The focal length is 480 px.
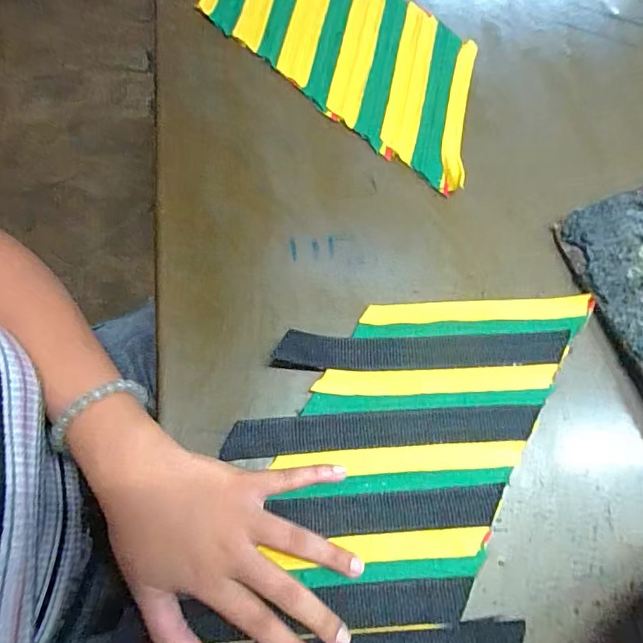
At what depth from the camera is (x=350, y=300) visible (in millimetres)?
364

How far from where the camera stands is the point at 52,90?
1.392m

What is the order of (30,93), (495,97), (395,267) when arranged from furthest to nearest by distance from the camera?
1. (30,93)
2. (495,97)
3. (395,267)

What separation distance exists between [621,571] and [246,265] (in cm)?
32.8

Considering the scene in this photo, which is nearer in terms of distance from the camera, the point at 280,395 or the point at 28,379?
the point at 28,379

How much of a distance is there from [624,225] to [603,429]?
16.1 centimetres

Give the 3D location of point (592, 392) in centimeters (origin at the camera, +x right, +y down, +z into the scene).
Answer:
(19.4, 5.0, 34.6)

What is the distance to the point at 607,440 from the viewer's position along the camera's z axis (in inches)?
13.23

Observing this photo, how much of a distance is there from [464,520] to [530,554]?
49 millimetres

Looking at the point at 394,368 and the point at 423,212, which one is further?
the point at 423,212

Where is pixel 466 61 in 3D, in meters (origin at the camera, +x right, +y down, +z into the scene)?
(0.129, -0.232, 0.430)

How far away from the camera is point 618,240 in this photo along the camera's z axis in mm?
373

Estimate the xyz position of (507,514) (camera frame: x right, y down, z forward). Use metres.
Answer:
(0.122, 0.126, 0.317)

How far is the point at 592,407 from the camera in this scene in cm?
34.3

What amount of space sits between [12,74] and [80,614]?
1.605 meters

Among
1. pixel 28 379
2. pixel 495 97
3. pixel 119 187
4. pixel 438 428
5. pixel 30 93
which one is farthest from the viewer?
pixel 30 93

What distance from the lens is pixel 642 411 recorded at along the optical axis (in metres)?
0.346

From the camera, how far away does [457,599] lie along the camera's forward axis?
0.293m

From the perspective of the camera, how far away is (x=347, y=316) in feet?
1.178

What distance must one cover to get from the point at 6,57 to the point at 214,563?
5.705 feet

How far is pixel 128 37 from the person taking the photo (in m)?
1.502

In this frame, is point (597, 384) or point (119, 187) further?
point (119, 187)

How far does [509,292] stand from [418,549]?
19.6 cm
